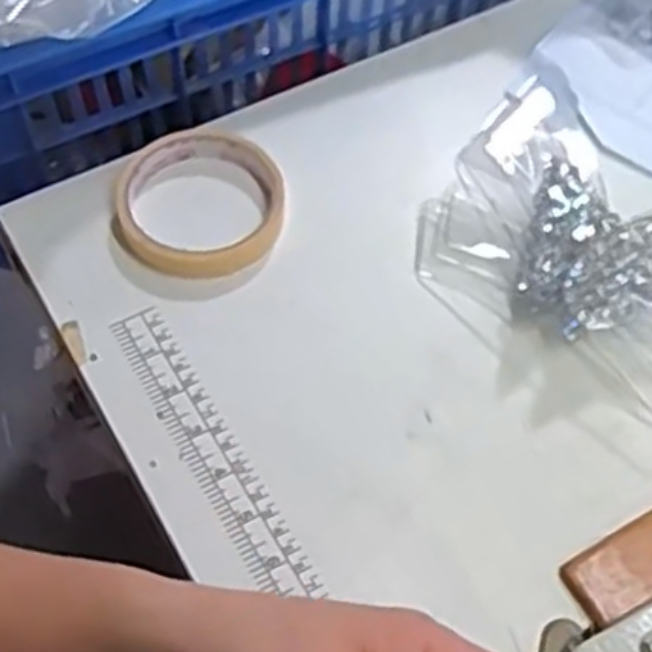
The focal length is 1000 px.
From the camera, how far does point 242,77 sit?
0.635m

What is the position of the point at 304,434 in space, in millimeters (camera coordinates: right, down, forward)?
(-10, 52, 476)

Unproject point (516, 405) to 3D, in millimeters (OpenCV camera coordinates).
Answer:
(93, 39, 491)

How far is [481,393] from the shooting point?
0.494 m

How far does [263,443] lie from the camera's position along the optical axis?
1.555 feet

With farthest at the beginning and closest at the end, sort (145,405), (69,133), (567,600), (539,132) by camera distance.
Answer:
(69,133), (539,132), (145,405), (567,600)

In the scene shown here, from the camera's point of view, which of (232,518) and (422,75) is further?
(422,75)

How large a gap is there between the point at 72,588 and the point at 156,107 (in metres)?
0.358

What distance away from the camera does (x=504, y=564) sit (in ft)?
1.462

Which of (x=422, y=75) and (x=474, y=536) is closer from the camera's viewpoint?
(x=474, y=536)

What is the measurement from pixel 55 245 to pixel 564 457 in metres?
0.286

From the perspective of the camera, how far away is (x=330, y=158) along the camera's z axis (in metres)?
0.574

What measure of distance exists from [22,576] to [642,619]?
10.28 inches

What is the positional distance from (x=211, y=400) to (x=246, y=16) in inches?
9.23

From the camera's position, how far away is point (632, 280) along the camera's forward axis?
0.496 meters

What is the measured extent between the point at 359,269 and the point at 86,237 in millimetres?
147

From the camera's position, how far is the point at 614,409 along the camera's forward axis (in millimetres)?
492

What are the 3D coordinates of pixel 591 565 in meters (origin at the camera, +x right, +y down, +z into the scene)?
(0.118, 0.107, 0.442)

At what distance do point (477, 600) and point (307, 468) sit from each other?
0.322ft

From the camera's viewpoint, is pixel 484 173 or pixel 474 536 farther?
pixel 484 173

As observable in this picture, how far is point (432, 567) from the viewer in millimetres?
442

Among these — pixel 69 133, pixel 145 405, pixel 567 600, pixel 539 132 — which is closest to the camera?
pixel 567 600

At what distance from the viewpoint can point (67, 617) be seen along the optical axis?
1.069ft
